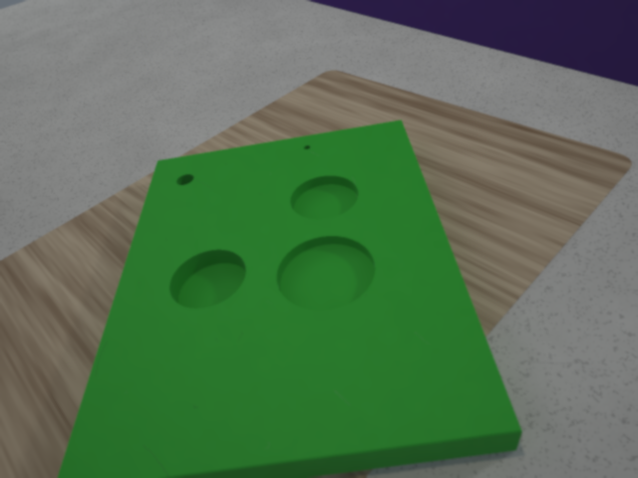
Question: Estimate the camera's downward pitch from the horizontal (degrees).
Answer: 43

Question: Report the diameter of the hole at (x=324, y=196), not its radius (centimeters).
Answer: 4.0

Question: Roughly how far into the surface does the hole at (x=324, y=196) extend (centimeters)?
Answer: 0.7

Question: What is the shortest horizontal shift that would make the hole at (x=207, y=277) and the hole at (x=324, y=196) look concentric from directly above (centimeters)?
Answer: 8.1

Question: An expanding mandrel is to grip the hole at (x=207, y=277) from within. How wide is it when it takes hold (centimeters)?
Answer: 4.0

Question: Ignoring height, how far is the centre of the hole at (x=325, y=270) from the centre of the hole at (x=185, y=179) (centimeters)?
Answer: 12.9

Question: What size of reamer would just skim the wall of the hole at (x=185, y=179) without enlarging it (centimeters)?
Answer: 1.2

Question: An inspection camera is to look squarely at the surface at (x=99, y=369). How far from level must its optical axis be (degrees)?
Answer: 90

